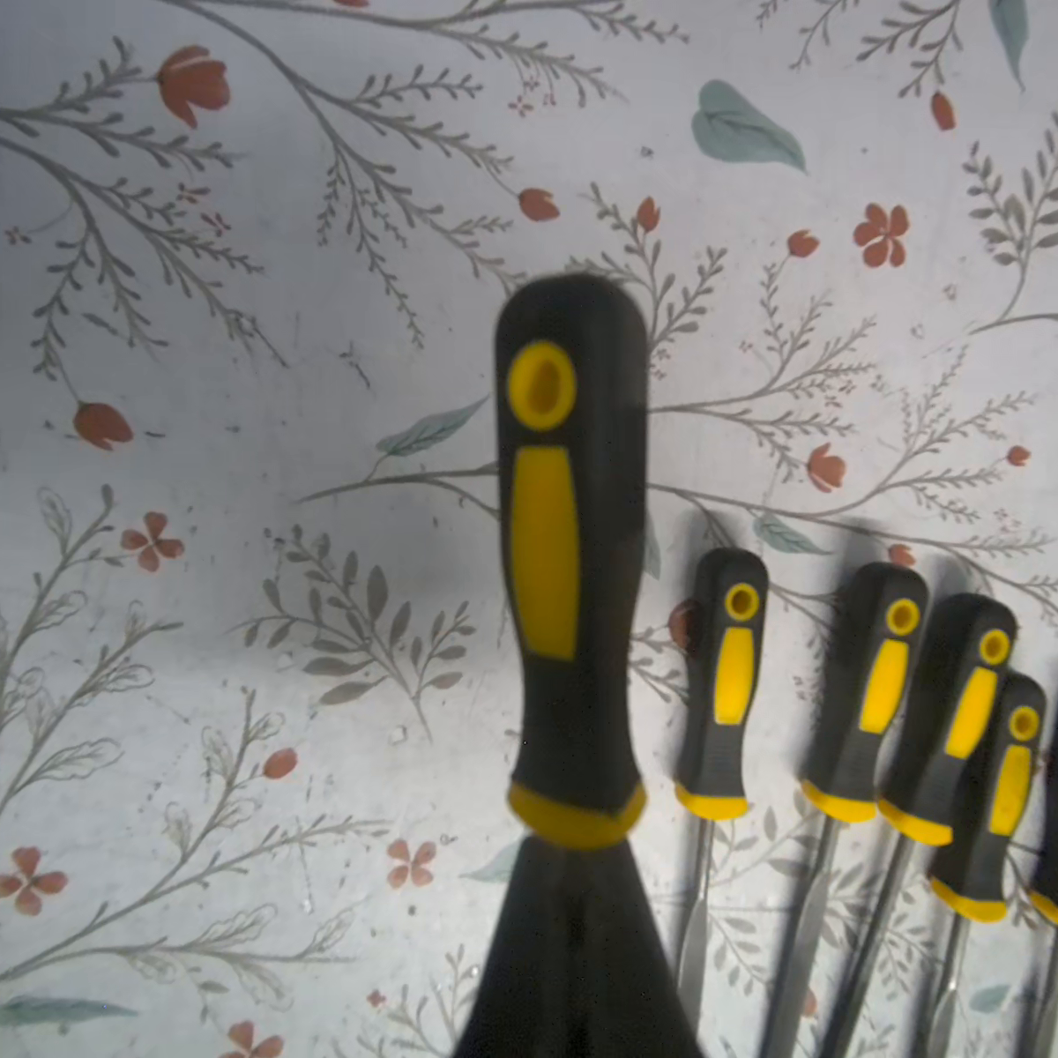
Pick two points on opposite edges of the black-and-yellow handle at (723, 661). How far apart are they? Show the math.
Physical span ≈ 6.1 cm
Edge pixels: (709, 819), (734, 548)
Span in pixels = sqrt((734 - 709)^2 + (819 - 548)^2) = 272 px
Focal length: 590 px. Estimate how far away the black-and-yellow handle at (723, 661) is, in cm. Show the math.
Distance = focal length * physical span / span in pixels = 590 * 6.1 / 272 = 13.2 cm
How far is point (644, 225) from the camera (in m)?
0.147
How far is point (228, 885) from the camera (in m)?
0.136
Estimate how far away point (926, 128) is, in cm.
15.7
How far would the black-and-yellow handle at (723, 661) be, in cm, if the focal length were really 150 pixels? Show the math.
Distance = focal length * physical span / span in pixels = 150 * 6.1 / 272 = 3.4 cm
